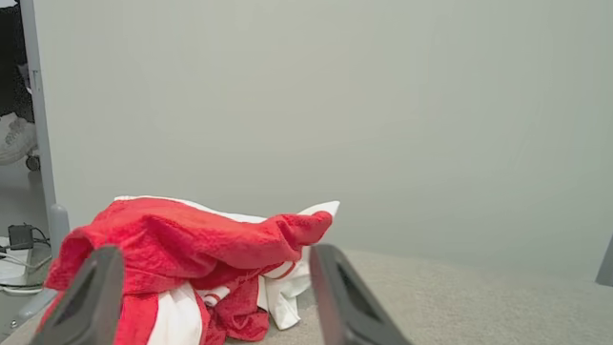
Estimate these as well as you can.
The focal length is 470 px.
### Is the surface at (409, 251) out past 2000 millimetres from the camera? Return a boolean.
False

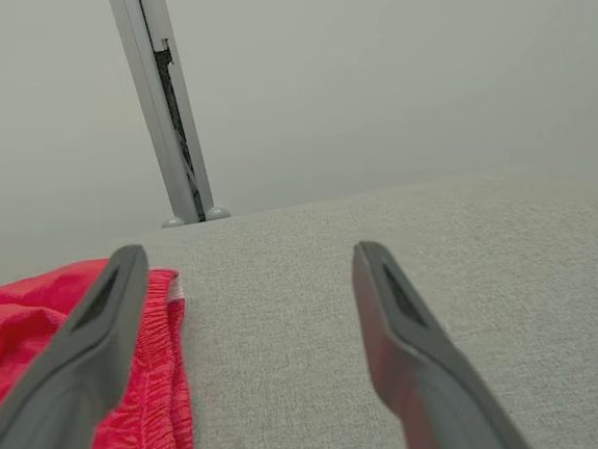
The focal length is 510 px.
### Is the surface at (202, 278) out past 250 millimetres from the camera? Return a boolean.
True

